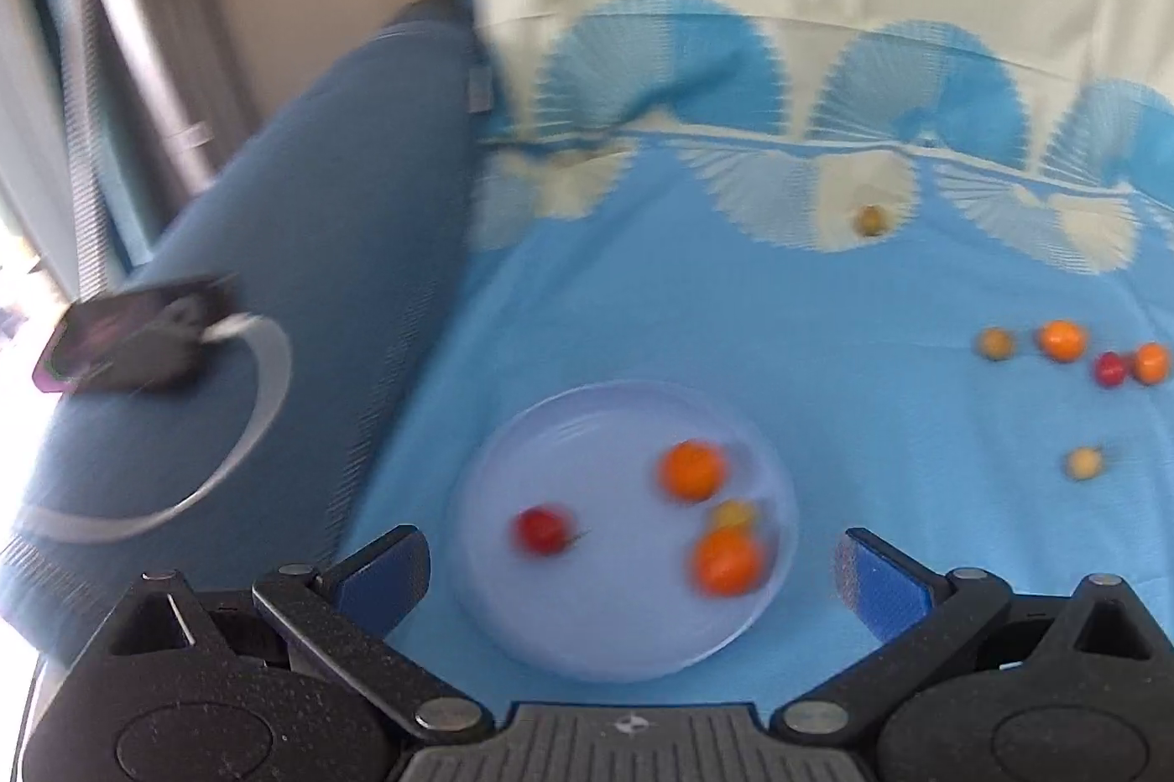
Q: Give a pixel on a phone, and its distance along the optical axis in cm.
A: column 126, row 338, 25.3 cm
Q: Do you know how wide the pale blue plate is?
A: Width-wise, the pale blue plate comes in at 19.5 cm.
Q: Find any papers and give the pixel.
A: I can't tell, because I don't see any papers.
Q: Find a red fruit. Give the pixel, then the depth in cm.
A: column 543, row 529, 34.1 cm
